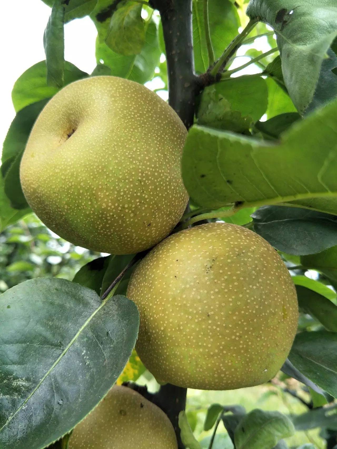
How wide should I open the fingers to get around the yellow-green pear at (106,165)? -> Roughly 3.4in.
How far away from the viewer does the yellow-green pear at (106,165) sit? -> Roughly 10.4in.
